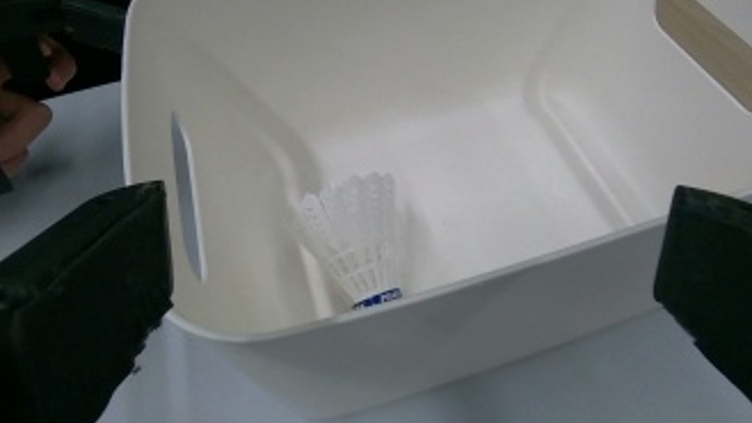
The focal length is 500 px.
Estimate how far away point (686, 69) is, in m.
0.26
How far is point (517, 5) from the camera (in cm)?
30.4
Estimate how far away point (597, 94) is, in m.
0.32
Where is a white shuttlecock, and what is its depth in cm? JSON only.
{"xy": [355, 234], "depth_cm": 27.4}
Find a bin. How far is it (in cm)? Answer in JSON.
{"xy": [428, 24], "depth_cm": 29.5}
